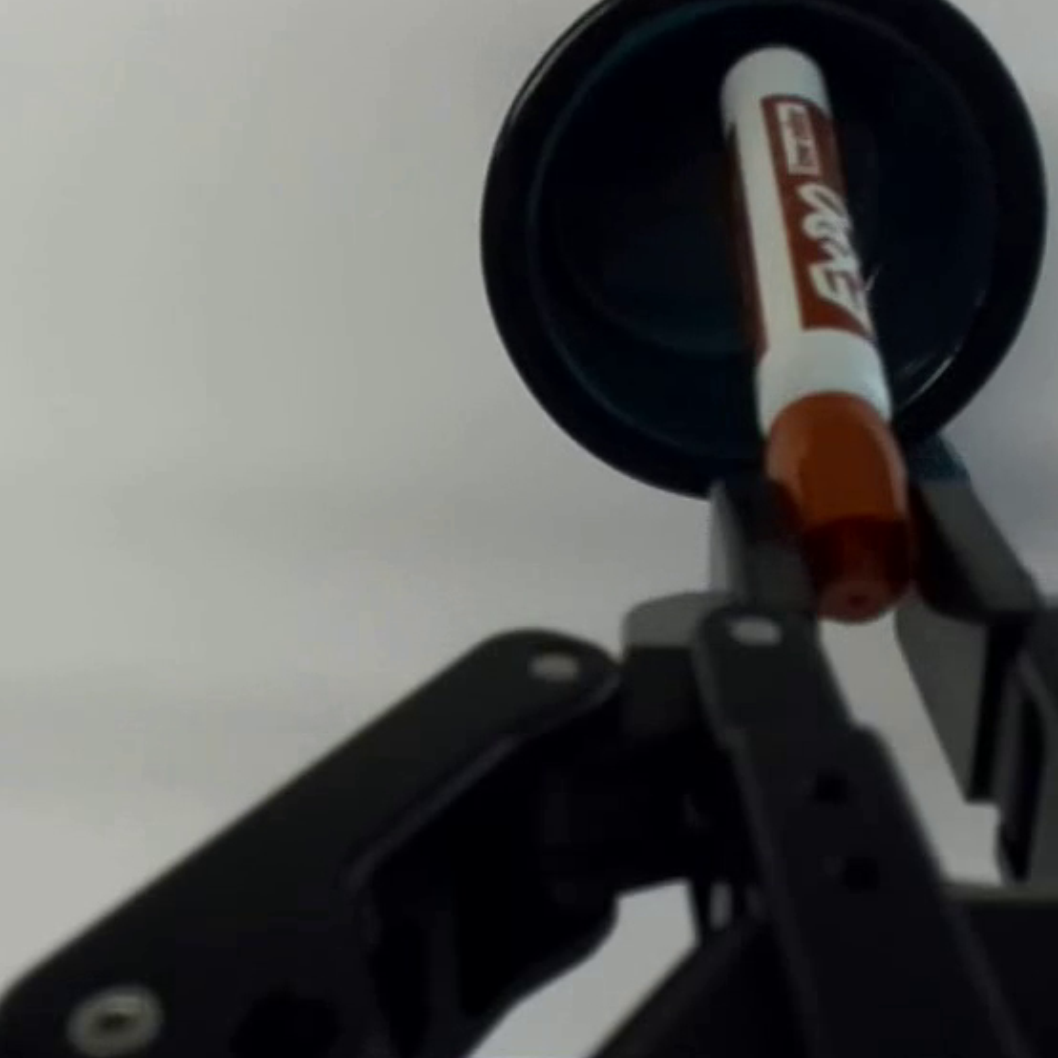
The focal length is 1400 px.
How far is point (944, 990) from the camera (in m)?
0.076
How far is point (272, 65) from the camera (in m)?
0.329
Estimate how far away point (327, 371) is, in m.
0.350
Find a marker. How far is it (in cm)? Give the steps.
Pixel: (824, 409)
Endpoints: (754, 345), (870, 323)
Size in pixels = √((870 − 754)² + (345 − 323)²) = 118 px
Real size ≈ 1.6 cm
Distance from the camera = focal length × real size / size in pixels = 1400 × 1.6 / 118 = 19.0 cm
